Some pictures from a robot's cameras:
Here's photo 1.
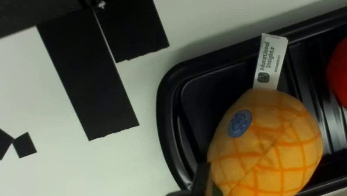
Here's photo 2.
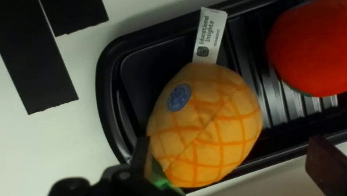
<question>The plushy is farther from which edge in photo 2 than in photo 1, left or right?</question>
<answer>Right</answer>
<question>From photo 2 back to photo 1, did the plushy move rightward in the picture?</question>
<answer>Yes</answer>
